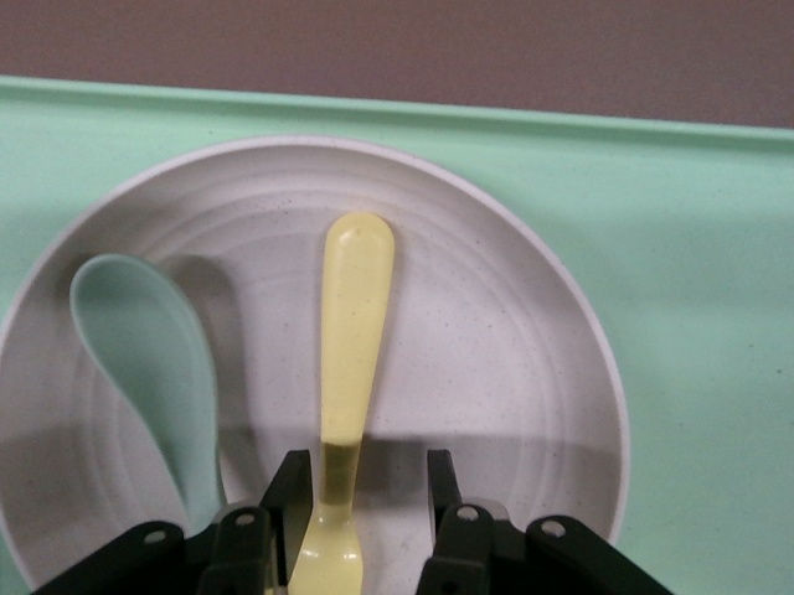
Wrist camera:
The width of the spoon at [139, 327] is 29 millimeters.
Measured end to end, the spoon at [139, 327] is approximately 75 millimeters.
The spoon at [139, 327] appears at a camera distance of 149 millimeters.
